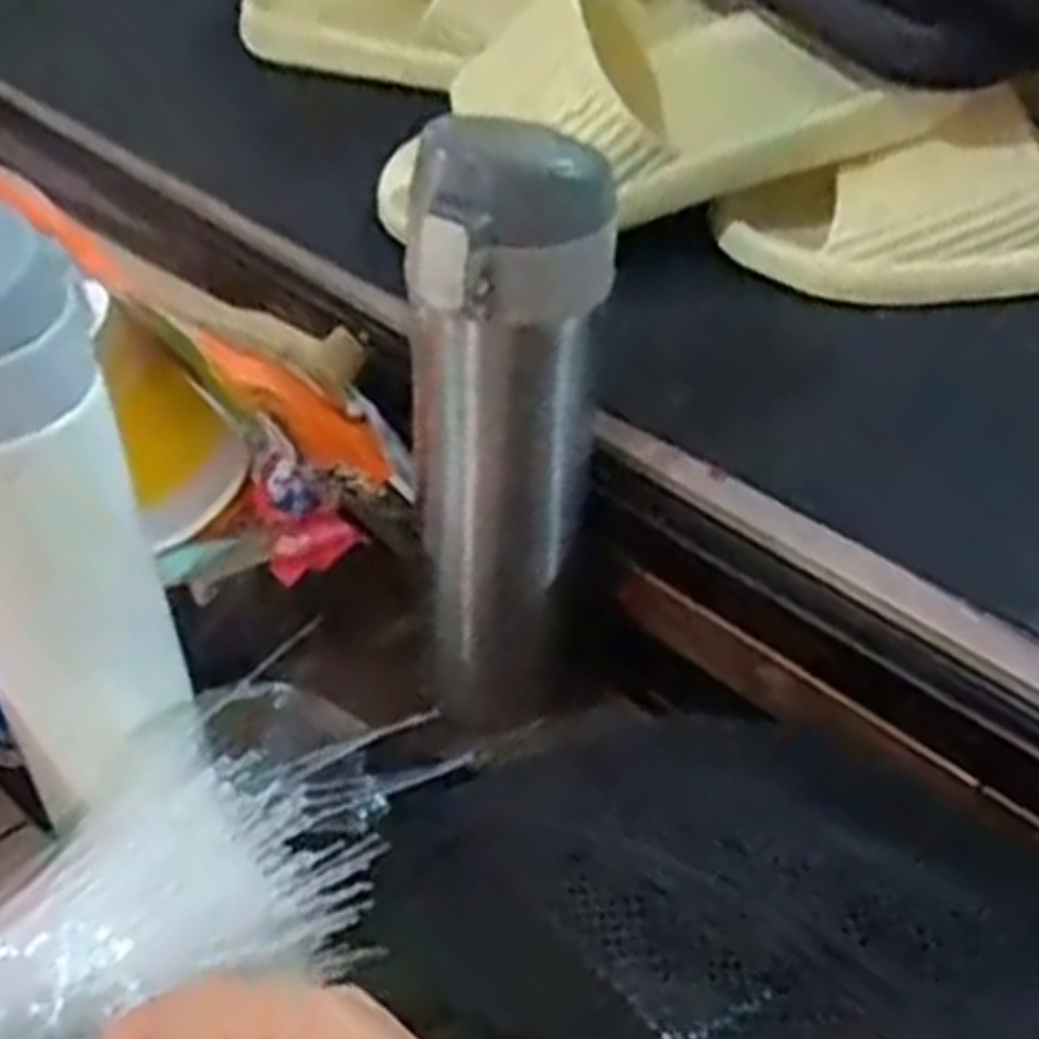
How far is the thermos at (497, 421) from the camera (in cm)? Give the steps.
Edges: (516, 119), (470, 723)
Real span across the view ~ 21.2 cm
Span in pixels = sqrt((516 - 470)**2 + (723 - 119)**2) = 606 px
Focal length ~ 1400 px
Distance = focal length * real span / span in pixels = 1400 * 21.2 / 606 = 49.0 cm
